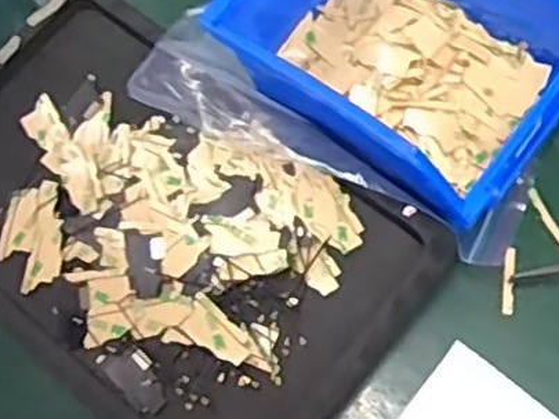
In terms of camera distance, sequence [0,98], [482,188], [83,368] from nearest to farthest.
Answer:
[482,188]
[83,368]
[0,98]

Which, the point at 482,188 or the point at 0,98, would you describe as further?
the point at 0,98

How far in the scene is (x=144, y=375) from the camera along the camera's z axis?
0.363 metres

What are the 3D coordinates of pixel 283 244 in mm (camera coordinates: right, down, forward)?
(2, 16, 367)

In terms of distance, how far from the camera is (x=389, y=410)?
0.348 m

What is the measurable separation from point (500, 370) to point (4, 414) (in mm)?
230

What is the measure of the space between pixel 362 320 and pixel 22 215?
18.0 centimetres

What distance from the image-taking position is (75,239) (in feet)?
1.306

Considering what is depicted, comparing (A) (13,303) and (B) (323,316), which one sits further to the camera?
(A) (13,303)

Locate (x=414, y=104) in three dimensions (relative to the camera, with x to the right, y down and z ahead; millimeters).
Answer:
(64, -49, 381)

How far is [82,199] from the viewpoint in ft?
1.313

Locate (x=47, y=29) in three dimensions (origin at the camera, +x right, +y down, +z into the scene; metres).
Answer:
(-0.127, -0.098, 0.462)

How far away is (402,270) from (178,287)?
4.00 inches

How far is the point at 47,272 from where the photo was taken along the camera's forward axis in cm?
39.6

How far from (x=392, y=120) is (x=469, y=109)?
0.036 meters

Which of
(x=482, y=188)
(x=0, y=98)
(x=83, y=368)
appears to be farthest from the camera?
(x=0, y=98)

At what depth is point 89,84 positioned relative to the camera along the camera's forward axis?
0.435m

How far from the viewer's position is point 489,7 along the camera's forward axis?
39.0cm

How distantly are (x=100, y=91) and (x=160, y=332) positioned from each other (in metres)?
0.140

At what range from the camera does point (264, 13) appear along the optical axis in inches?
15.15

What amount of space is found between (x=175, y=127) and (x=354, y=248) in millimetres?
111

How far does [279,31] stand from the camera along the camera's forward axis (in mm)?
405

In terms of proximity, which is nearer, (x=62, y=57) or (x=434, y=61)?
(x=434, y=61)
